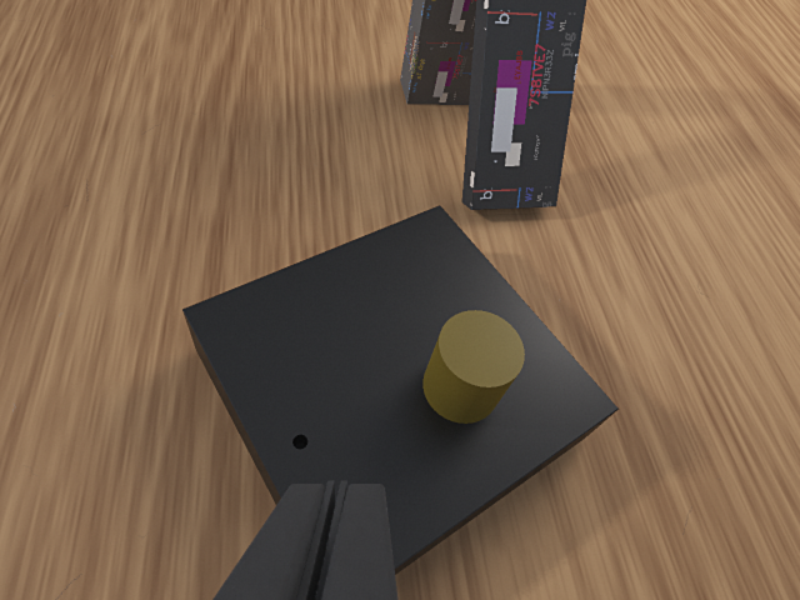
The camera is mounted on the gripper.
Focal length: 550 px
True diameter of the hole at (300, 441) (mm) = 6
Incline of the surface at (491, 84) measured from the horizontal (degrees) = 59
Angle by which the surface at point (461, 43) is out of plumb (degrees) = 0
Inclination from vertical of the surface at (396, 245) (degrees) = 90
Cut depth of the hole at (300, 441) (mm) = 10
